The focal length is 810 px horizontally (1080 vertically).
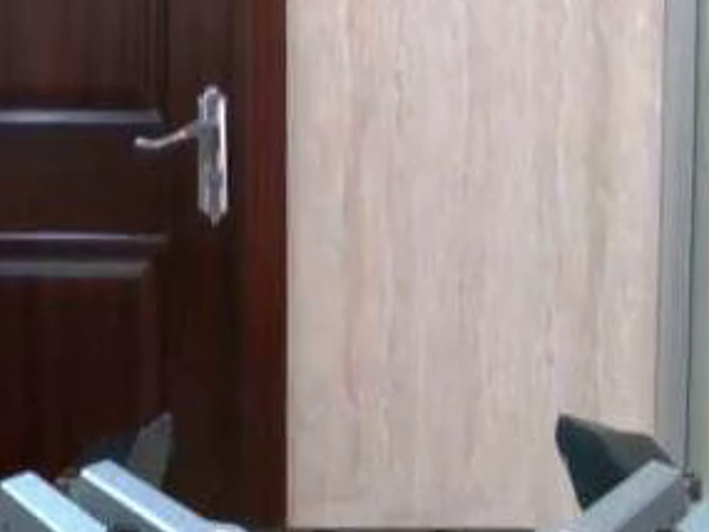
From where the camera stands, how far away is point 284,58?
3.496 feet

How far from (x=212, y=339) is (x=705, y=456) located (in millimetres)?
674

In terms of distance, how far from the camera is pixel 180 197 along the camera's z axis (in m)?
1.20

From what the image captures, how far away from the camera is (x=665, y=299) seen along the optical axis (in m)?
1.09

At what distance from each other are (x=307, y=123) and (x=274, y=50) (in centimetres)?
8.4

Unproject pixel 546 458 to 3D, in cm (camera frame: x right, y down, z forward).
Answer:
(25.6, 19.1, 112.9)

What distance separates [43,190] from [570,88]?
771 millimetres

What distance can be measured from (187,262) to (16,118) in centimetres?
30.6

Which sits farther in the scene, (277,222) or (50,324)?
(50,324)

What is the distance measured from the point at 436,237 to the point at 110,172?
490 millimetres

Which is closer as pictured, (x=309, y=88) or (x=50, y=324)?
(x=309, y=88)

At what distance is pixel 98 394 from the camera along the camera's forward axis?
123.4 cm

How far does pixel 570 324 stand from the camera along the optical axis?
111.5cm

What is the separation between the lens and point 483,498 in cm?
113.8

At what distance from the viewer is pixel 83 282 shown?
1.22m

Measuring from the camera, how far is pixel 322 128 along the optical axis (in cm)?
108.9

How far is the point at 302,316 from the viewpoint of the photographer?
43.90 inches

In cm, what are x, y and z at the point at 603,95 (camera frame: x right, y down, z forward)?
(32.9, -17.2, 108.5)

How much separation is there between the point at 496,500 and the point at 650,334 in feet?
0.87

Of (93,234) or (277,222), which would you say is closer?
(277,222)

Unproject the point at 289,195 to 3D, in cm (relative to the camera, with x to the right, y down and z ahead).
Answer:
(-8.9, -7.4, 109.7)
